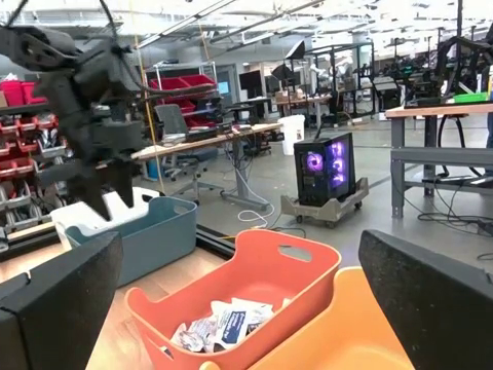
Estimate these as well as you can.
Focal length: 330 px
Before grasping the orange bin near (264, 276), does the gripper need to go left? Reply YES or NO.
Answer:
NO
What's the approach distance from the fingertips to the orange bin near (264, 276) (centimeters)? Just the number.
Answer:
27.5
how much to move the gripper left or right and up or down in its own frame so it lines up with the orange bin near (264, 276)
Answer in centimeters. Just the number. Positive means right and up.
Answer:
(6.4, -21.1)
